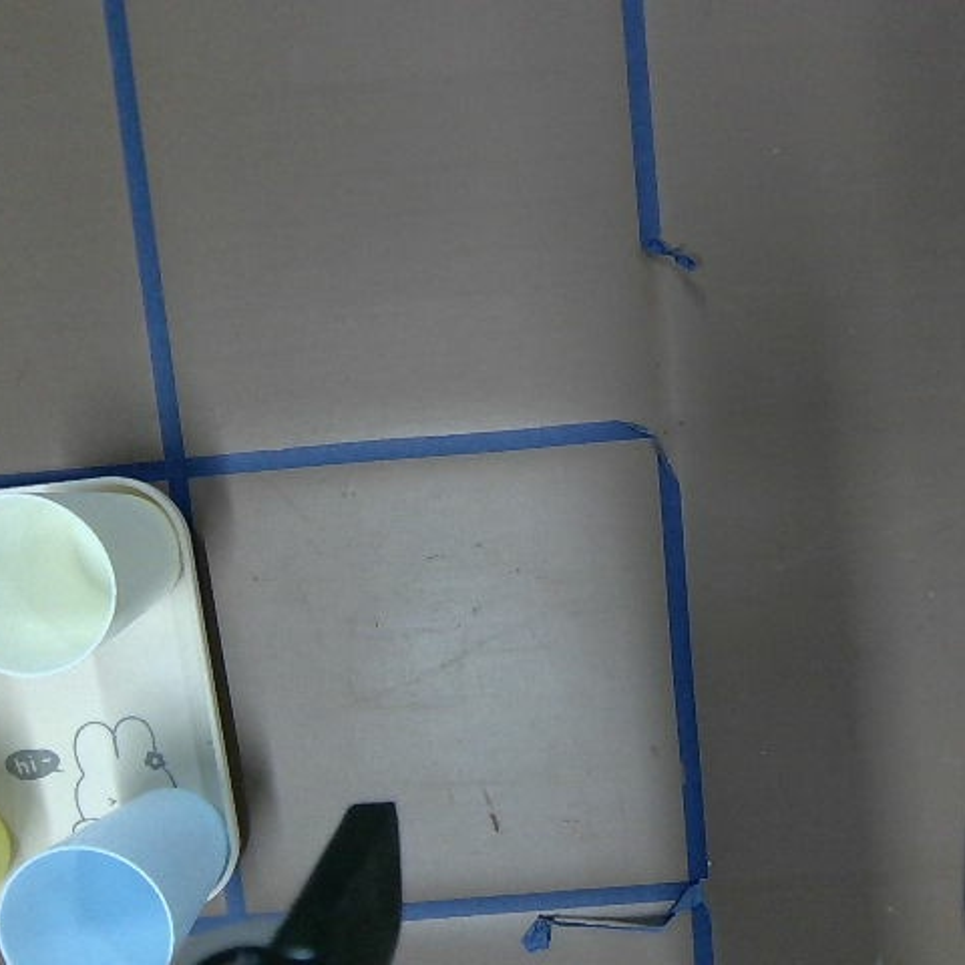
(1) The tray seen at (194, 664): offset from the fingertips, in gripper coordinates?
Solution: 22.9 centimetres to the left, then 6.7 centimetres down, then 30.0 centimetres forward
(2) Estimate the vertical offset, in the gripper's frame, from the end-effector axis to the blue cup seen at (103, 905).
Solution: 17.7 centimetres down
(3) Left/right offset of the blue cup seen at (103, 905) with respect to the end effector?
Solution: 26.5 centimetres to the left
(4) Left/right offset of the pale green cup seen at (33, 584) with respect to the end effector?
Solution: 30.5 centimetres to the left
